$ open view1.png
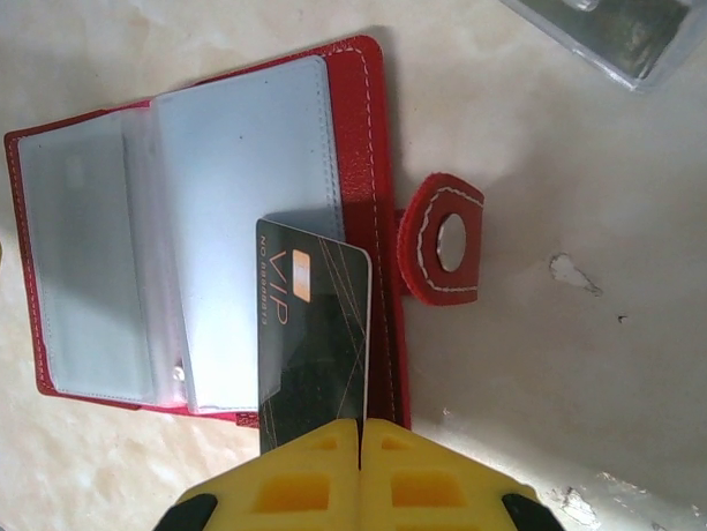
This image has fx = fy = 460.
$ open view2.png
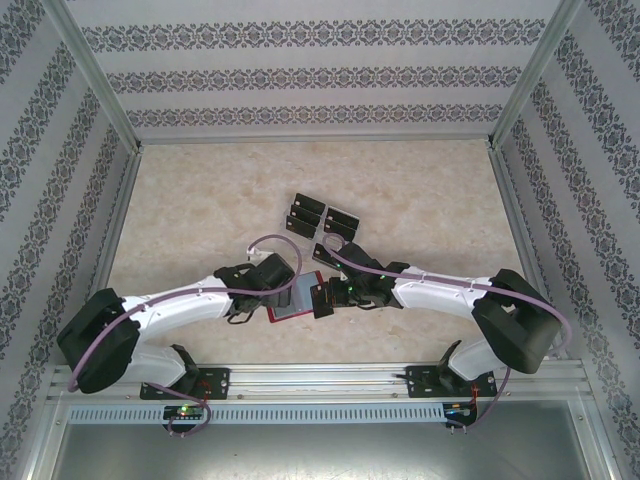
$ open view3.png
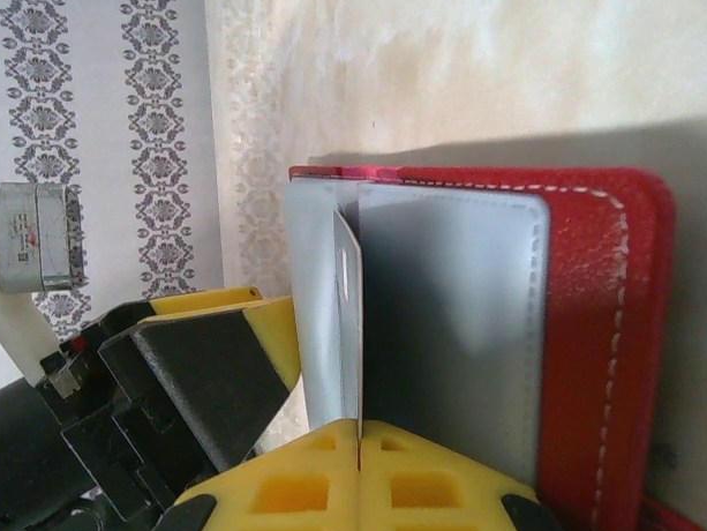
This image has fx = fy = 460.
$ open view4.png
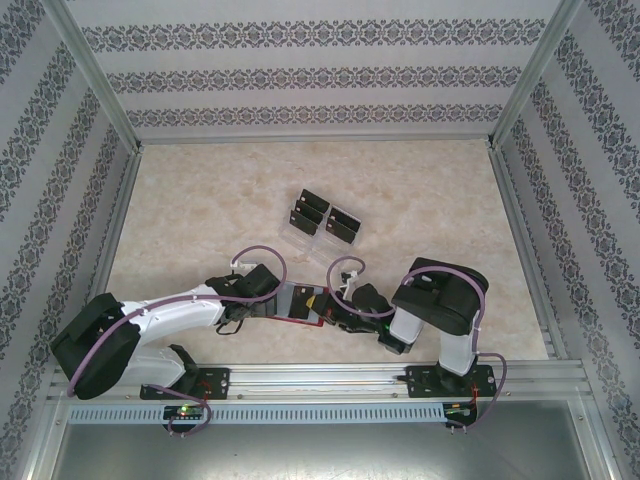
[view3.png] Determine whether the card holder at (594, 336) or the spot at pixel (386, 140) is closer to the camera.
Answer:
the card holder at (594, 336)
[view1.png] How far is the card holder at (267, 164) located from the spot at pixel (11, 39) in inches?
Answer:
5 inches
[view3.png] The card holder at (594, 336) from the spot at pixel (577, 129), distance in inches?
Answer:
1 inch
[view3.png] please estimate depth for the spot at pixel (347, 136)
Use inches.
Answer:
6 inches
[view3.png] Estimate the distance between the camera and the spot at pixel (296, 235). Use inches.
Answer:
6 inches
